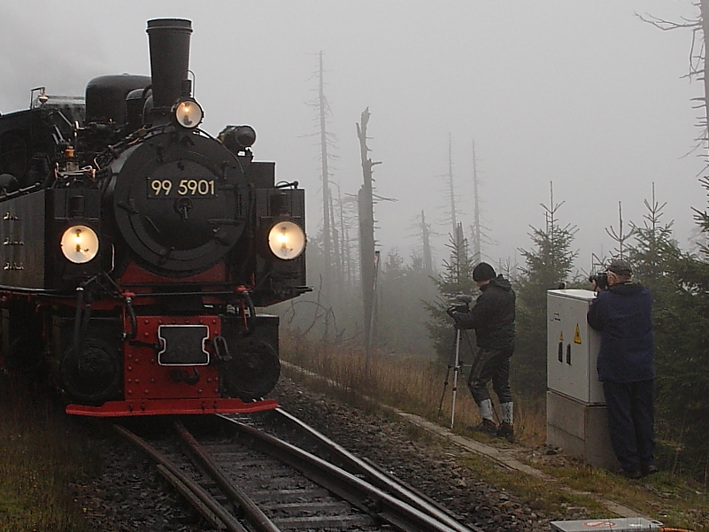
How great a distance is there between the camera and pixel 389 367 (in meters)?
16.6

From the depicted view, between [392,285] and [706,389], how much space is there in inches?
1136

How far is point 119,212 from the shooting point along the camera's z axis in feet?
28.1

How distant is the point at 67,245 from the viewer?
26.7ft

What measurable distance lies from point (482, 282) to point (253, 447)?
280cm

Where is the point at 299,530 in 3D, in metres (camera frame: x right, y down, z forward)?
(-0.32, 1.52, 5.89)

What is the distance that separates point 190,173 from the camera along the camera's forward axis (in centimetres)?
879

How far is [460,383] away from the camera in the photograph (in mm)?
14532

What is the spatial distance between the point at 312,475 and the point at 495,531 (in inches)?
64.5

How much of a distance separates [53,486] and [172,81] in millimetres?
3873

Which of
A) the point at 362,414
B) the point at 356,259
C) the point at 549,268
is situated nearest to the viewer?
the point at 362,414

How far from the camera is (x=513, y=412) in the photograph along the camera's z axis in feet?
38.1

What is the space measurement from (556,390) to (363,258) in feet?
70.7

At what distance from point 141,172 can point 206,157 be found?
0.62 m

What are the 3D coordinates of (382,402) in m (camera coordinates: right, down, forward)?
(0.31, 1.52, 11.48)

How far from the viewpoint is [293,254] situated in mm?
9102

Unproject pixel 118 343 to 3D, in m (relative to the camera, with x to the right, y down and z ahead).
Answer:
(-1.98, 0.65, 8.48)

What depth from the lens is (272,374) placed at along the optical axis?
8.78m

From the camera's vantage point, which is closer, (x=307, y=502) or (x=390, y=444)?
(x=307, y=502)

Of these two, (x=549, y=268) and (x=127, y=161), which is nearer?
(x=127, y=161)

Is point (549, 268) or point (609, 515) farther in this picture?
point (549, 268)

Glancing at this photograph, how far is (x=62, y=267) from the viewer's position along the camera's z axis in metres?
8.27

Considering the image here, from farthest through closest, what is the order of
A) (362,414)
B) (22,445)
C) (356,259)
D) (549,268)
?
(356,259), (549,268), (362,414), (22,445)
